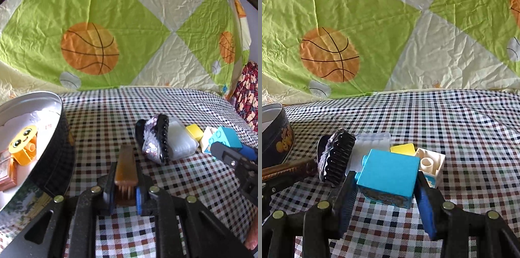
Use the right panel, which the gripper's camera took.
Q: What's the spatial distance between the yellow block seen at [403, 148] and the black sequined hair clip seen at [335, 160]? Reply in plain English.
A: It's about 8.4 cm.
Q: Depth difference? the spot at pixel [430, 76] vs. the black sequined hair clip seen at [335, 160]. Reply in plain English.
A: That's about 19.7 cm.
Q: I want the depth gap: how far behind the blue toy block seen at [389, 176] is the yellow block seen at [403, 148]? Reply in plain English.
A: About 9.2 cm further away.
